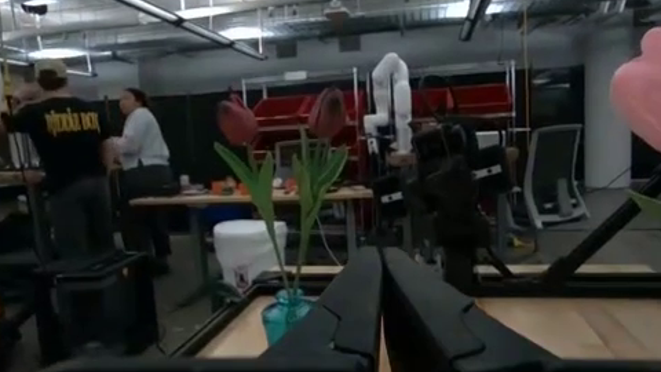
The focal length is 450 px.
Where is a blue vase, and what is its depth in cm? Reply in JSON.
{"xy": [285, 312], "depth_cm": 51.5}
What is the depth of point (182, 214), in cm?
363.3
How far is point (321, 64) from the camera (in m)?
5.226
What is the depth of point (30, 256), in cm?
314.0
